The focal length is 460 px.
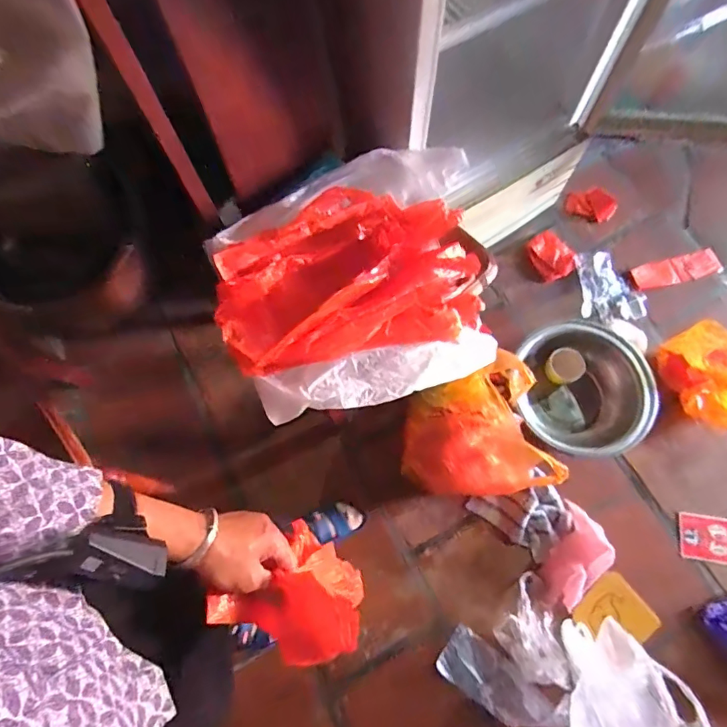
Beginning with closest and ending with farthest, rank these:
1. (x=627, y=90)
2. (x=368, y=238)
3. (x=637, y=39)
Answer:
(x=368, y=238) → (x=637, y=39) → (x=627, y=90)

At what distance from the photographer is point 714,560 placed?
3.687 feet

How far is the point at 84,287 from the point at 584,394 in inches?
53.80

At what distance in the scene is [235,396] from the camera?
1.369m

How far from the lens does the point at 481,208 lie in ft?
3.785

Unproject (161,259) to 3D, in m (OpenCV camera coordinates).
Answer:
(-0.531, -0.274, 1.207)

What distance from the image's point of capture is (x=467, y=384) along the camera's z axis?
1.162 metres

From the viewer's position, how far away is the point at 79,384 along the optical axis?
1249 mm

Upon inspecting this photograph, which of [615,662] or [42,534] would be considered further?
[615,662]

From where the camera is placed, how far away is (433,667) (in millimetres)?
1060

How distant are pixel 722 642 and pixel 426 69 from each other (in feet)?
4.447

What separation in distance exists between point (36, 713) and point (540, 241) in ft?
4.975

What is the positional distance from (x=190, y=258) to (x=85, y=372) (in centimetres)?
44.0

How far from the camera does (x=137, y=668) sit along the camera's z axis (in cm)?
37.7

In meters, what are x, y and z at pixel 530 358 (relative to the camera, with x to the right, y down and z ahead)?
(0.465, -0.015, 1.288)

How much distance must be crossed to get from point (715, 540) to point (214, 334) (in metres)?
1.419

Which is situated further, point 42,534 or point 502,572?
point 502,572

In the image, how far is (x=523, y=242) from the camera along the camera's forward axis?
147.0cm

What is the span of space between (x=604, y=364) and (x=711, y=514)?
17.63 inches

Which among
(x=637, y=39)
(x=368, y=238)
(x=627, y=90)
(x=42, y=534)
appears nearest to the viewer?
(x=42, y=534)

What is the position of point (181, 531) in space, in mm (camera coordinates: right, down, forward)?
(-163, 150, 411)

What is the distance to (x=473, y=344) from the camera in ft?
2.980

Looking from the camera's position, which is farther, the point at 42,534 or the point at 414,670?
the point at 414,670
